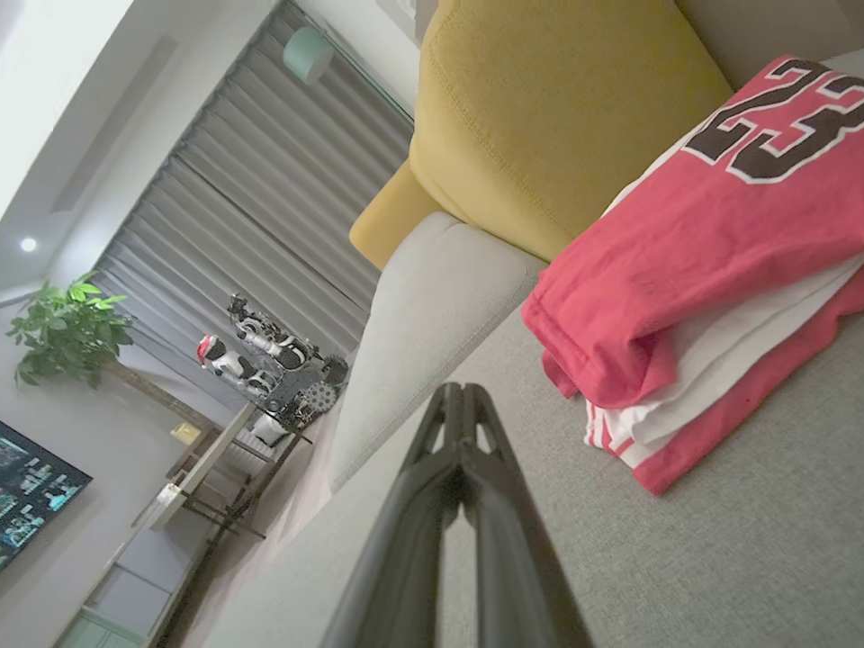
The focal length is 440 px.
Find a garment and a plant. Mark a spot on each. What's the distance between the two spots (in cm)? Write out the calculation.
Garment: at (735, 252), depth ~ 20.9 cm
Plant: at (70, 329), depth ~ 279.3 cm
Offset across the image ~ 263.0 cm
Depth offset = 279.3 - 20.9 = 258.4 cm
Straight-line distance = sqrt(offset across the image**2 + depth offset**2) = sqrt(263.0**2 + 258.4**2) = 368.7 cm
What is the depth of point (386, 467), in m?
0.48
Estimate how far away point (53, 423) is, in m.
2.64
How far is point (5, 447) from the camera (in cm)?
234.3
